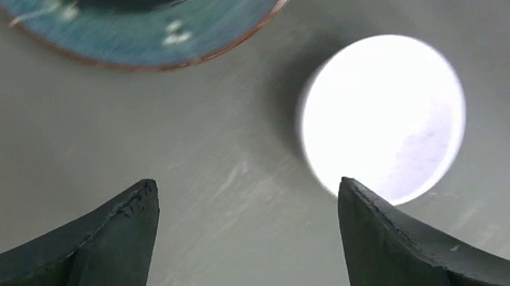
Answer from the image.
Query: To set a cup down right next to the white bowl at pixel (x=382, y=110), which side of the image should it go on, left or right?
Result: right
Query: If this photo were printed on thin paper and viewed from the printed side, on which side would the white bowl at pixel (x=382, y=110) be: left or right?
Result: right
